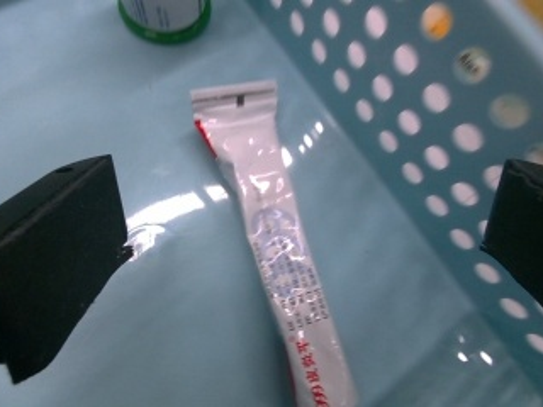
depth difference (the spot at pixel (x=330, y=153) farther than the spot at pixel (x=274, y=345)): 2.0 cm
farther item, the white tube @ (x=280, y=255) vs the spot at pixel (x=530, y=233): the white tube @ (x=280, y=255)
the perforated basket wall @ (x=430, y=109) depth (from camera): 11.1 cm
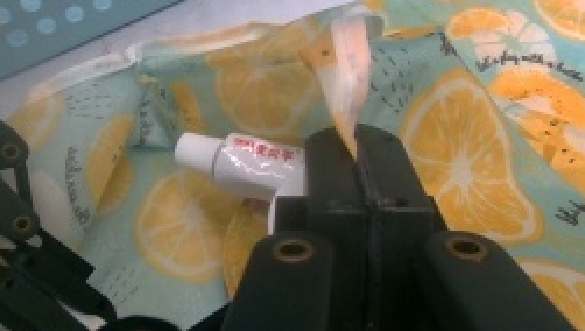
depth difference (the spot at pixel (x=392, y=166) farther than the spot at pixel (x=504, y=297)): 3.3 cm
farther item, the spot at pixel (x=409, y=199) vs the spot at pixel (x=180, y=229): the spot at pixel (x=180, y=229)
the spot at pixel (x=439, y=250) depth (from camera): 7.3 cm
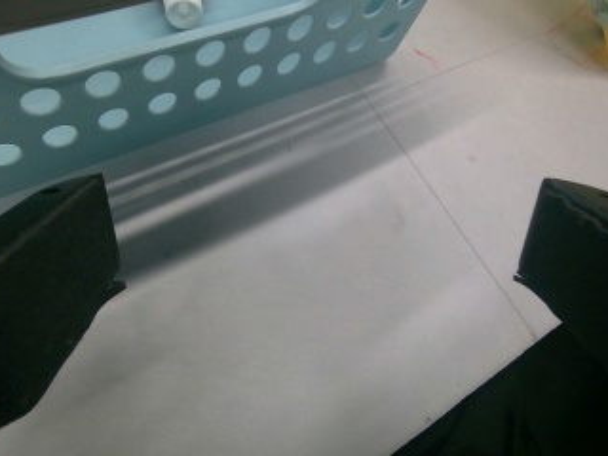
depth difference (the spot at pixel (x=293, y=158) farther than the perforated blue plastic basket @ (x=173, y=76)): 3.7 cm
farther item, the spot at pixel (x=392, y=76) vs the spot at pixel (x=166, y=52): the spot at pixel (x=392, y=76)
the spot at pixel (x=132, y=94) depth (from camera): 10.6 cm
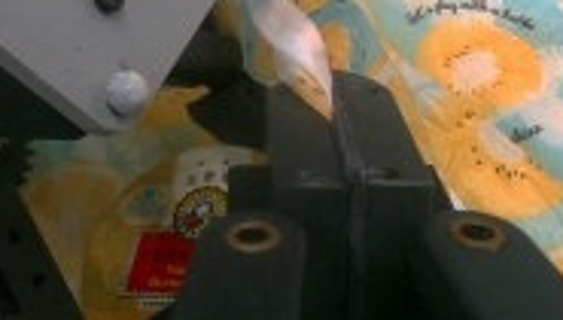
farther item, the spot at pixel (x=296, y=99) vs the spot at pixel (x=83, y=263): the spot at pixel (x=83, y=263)
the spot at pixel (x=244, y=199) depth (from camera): 8.8 cm
